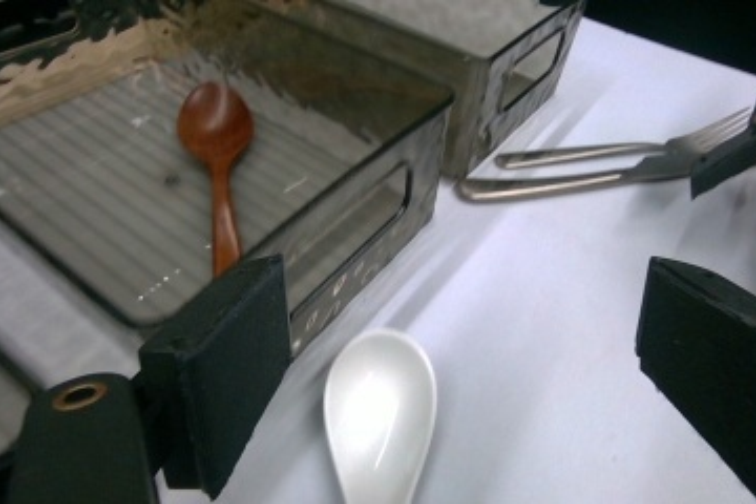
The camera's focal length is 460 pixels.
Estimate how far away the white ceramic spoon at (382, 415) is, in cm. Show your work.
True size ≈ 4.1 cm
Opposite edges: (324, 415), (435, 415)
Size in the image = 435 - 324 = 111 px
Distance from the camera = focal length · true size / size in the image = 460 · 4.1 / 111 = 17.0 cm
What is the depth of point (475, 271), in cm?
23.4
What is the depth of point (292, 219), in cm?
14.2
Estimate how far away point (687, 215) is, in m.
0.28
